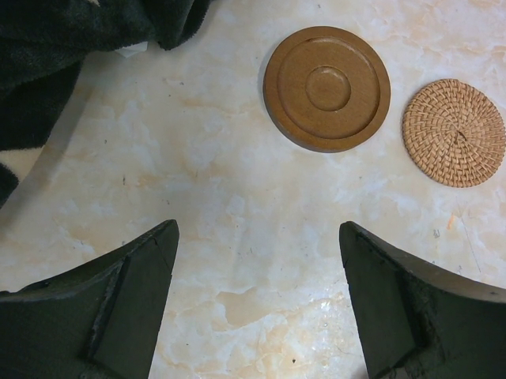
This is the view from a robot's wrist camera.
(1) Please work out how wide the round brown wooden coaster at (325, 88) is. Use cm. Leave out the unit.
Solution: 10.8
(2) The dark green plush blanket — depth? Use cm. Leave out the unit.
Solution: 15.0
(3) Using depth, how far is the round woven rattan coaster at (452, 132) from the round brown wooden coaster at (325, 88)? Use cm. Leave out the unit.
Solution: 12.1
